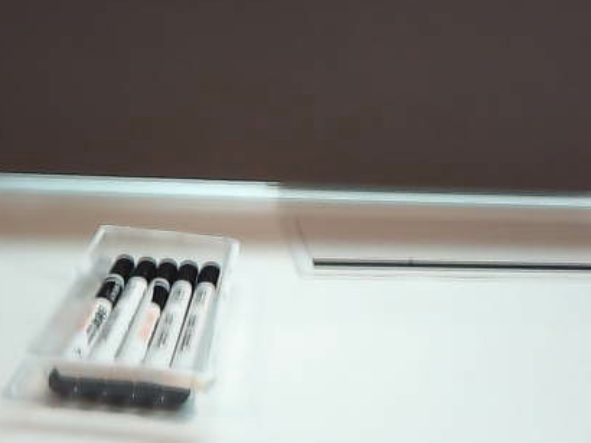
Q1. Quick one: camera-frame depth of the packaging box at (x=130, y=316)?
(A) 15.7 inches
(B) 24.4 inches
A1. (A)

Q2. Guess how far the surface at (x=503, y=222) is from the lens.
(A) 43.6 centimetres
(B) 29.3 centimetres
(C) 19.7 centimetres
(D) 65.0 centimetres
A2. (D)

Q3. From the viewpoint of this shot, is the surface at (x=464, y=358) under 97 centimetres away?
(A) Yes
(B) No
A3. (A)

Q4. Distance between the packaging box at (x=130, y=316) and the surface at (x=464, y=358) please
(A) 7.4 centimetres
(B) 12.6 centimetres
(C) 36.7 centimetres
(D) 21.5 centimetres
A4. (D)

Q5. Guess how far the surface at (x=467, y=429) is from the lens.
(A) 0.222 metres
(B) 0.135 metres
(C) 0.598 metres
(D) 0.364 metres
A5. (D)

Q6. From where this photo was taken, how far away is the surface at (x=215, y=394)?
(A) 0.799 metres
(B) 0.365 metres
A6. (B)

